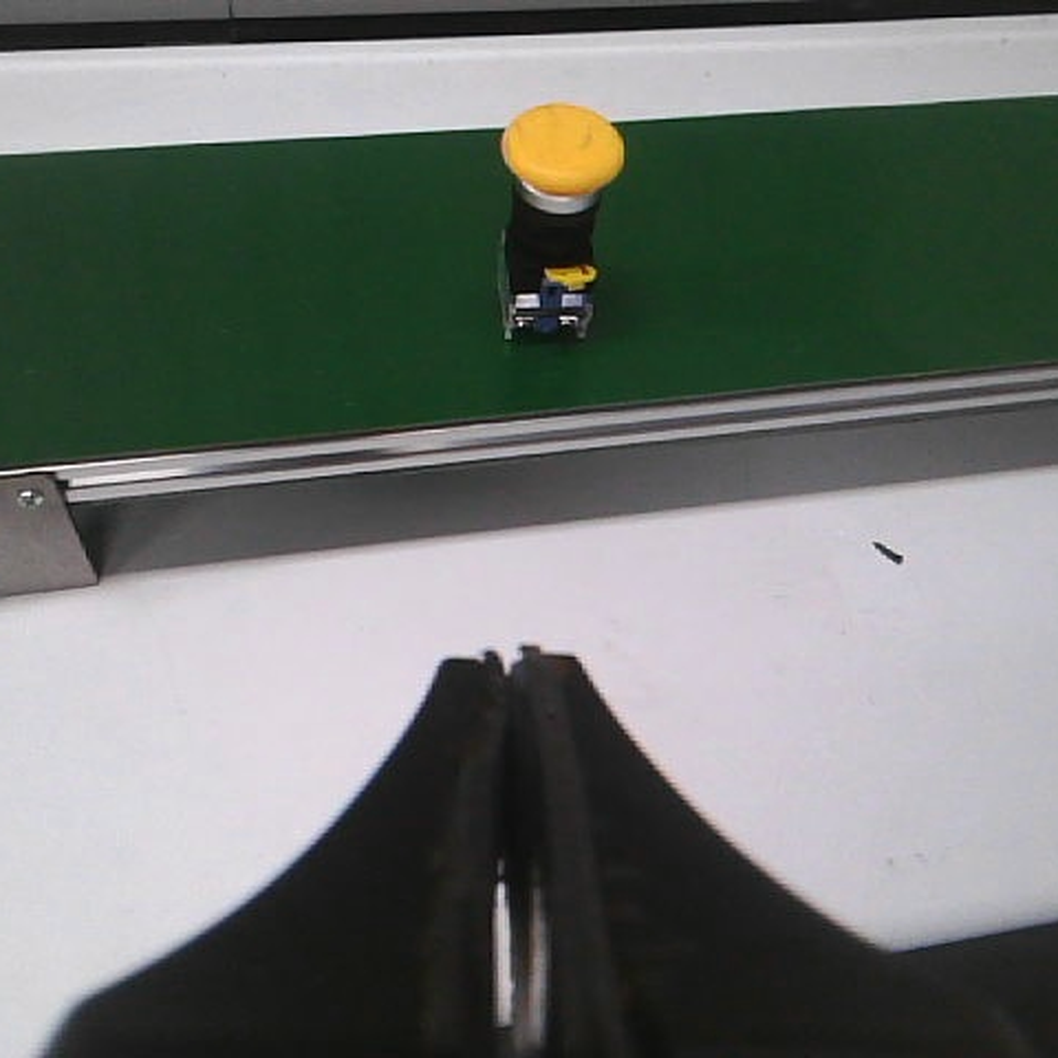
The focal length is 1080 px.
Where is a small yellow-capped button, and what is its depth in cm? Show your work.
Location: (560, 148)
Endpoints: (503, 149), (622, 149)
Span in the image = 622 - 503 = 119 px
Real span: about 3.6 cm
Depth = focal length * real span / span in the image = 1080 * 3.6 / 119 = 32.7 cm
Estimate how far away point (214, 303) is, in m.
0.383
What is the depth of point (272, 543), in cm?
40.9
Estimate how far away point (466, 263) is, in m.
0.403
